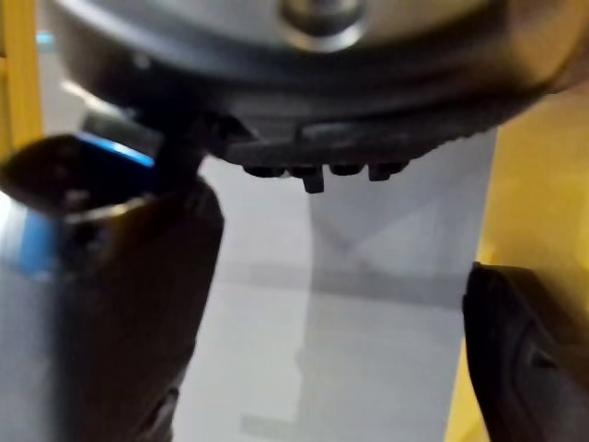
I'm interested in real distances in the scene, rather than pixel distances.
- How far is the spot at (138, 377) to the spot at (397, 111)? Roughly is fine.
- 10 centimeters
- Which is nearer in depth, the spot at (138, 377) or the spot at (443, 16)?
- The spot at (443, 16)
- Need depth of the spot at (63, 270) from the camera. Roughly is fine.
- 6 centimeters
- Camera-to-spot at (397, 111) range? Roughly is fine.
- 5 centimeters
- The spot at (142, 273): less than 20 centimeters from camera? (Y/N)
- Y
- Please estimate how far the spot at (142, 273) lies from the spot at (363, 159). Roughly is fine.
- 7 centimeters
- Say the depth of the spot at (363, 159). Roughly is fine.
- 6 centimeters
- I'd like the distance from the camera to the spot at (73, 314). Roughly is fine.
- 7 centimeters
